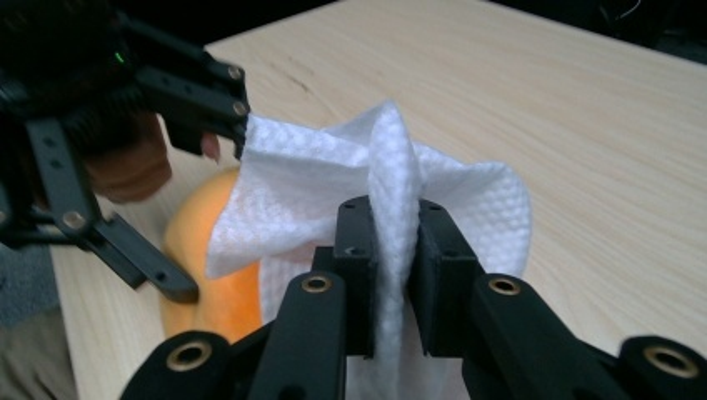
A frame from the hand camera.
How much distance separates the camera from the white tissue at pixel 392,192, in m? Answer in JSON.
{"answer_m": 0.089}
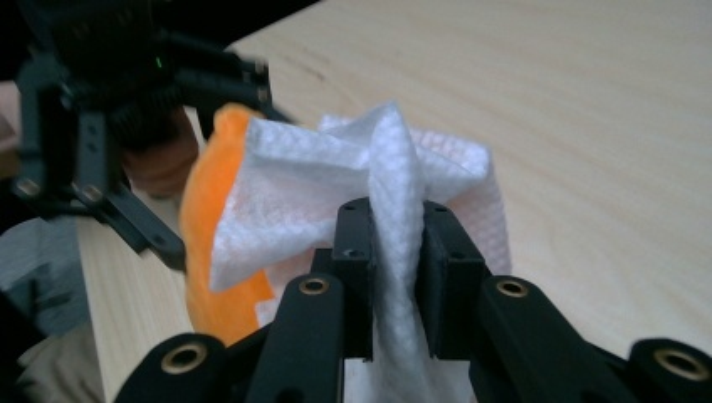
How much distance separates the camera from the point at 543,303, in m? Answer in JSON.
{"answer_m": 0.062}
